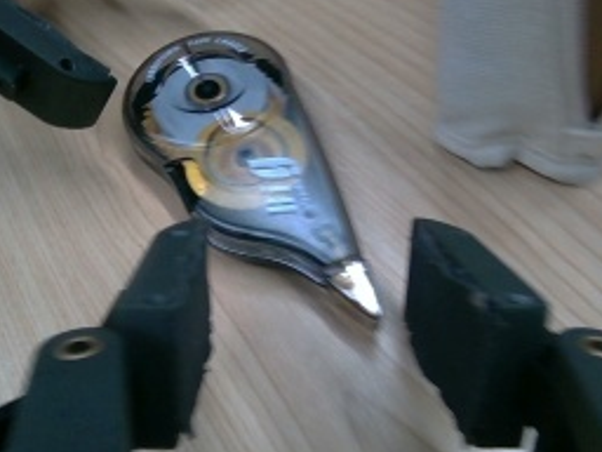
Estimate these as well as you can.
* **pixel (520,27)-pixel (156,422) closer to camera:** pixel (156,422)
